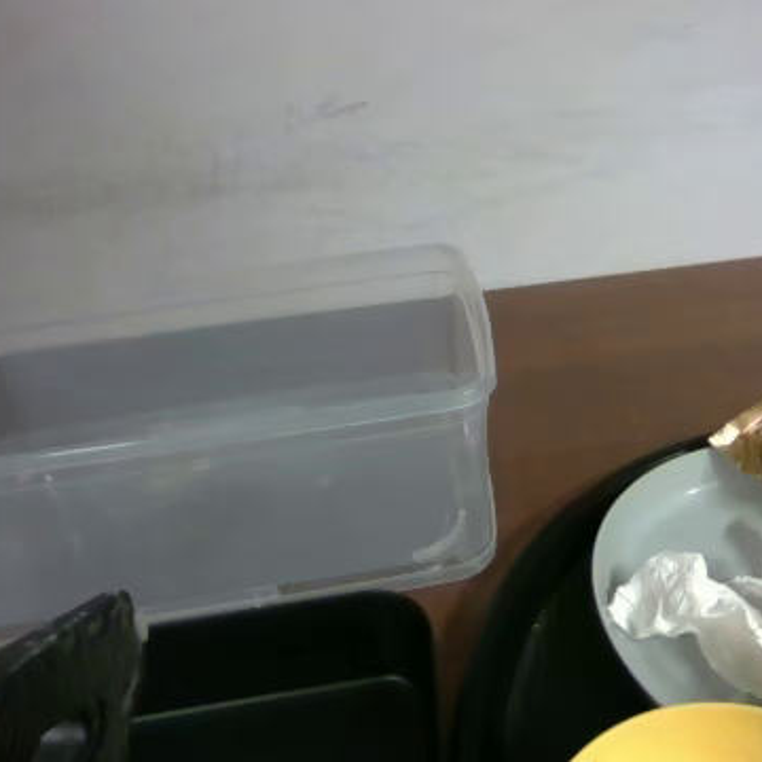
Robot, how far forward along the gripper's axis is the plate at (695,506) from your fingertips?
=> 20.8 centimeters.
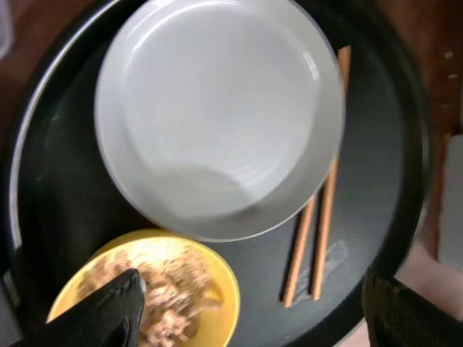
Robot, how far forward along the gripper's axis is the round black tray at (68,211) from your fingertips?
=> 11.0 centimeters.
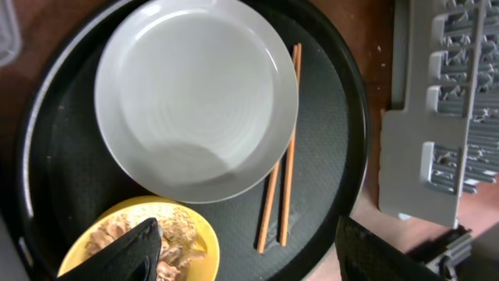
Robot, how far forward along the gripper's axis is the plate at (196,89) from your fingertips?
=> 16.5 centimeters.
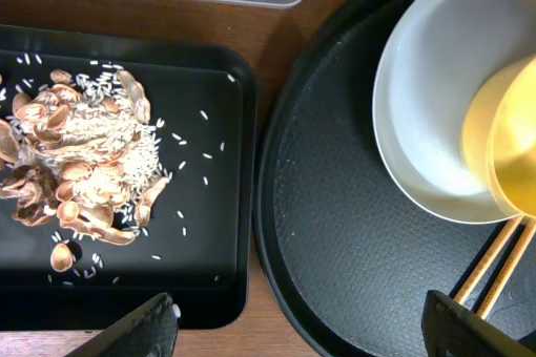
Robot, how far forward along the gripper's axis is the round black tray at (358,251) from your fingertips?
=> 16.1 centimeters.
